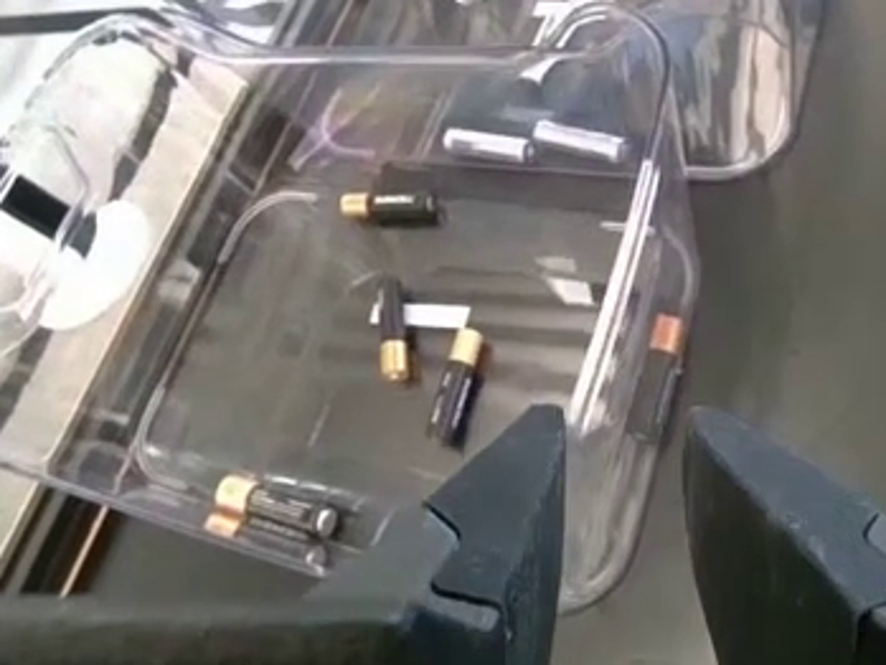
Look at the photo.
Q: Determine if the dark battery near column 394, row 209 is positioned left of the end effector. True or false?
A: true
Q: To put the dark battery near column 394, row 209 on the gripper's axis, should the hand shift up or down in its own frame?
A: down
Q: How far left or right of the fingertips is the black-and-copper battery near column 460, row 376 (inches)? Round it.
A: 2in left
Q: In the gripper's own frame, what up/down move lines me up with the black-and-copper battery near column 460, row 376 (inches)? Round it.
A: 3in down
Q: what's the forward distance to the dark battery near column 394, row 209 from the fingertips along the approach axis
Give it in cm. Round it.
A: 25cm
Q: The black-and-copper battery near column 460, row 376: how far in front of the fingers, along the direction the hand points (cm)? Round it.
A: 18cm
